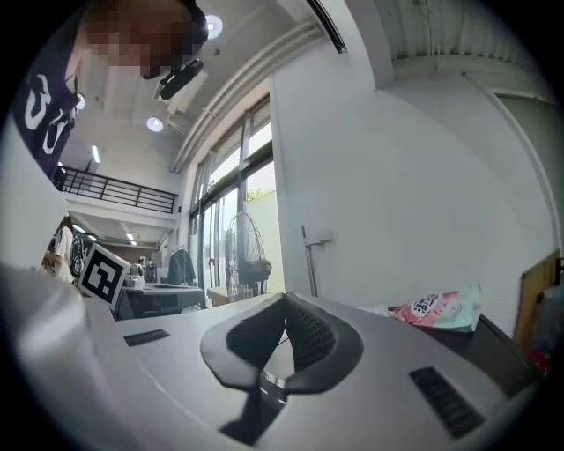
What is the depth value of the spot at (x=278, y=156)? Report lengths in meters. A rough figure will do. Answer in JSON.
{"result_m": 1.30}
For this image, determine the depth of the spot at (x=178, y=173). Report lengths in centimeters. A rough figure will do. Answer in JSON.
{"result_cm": 433}
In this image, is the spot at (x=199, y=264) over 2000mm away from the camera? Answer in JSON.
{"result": true}
